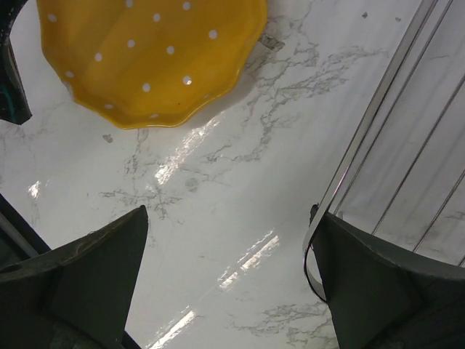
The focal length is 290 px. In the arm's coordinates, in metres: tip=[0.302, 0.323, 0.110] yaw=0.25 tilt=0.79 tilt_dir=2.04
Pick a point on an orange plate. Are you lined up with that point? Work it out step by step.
Orange plate: pixel (142, 62)
Going straight down, the gripper lands at: (253, 188)
Gap right in the picture: about -0.091 m
Gap up in the picture: about 0.107 m
Picture right, in the arm's axes = (cos(yaw), sin(yaw)) = (cos(0.25), sin(0.25)) = (0.969, 0.247)
Picture up, in the arm's axes = (-sin(yaw), cos(yaw)) = (-0.247, 0.969)
Move = gap right * picture right + gap up * picture up = -0.091 * (0.969, 0.247) + 0.107 * (-0.247, 0.969) = (-0.115, 0.081) m
Target = tip + move = (0.302, 0.323) + (-0.115, 0.081) = (0.187, 0.404) m
Distance to move = sqrt((-0.115)^2 + 0.081^2) = 0.141 m
Lined up (within 0.02 m)? 0.141 >= 0.02, so no
